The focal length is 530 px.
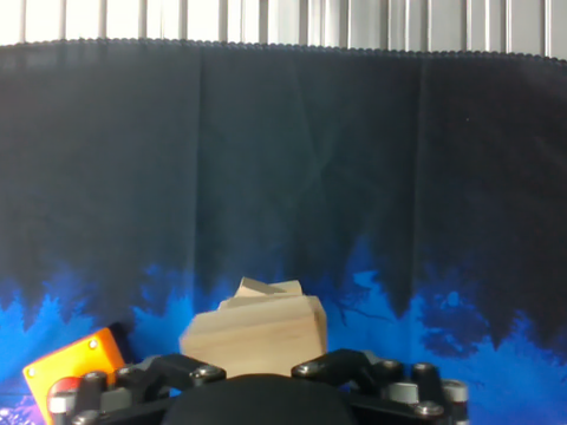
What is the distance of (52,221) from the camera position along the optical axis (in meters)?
0.519

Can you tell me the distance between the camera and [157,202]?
1.715 feet

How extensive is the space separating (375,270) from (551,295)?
0.174 meters

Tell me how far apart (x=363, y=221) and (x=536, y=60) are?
0.233 metres

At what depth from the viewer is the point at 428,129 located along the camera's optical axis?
20.93 inches

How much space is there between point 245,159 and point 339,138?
0.096 m

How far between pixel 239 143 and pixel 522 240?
0.967 feet

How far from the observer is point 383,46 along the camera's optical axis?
0.534m

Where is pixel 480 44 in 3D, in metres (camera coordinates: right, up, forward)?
(0.195, 0.167, 0.537)

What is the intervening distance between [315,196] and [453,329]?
18.8 cm

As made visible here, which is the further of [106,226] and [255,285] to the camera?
[106,226]

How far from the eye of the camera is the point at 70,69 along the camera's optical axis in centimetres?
52.0

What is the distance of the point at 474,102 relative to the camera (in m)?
0.533

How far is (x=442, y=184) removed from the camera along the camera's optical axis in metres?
0.532

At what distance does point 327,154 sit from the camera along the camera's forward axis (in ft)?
1.734

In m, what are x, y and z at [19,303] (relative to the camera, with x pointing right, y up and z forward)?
(-0.258, -0.089, 0.518)

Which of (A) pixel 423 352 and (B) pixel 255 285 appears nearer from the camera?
(B) pixel 255 285

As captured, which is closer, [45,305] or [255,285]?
[255,285]

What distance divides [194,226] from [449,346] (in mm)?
277

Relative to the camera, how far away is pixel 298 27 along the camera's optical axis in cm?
53.1

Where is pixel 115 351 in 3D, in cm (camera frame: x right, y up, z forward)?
(-15.2, -12.5, 48.0)
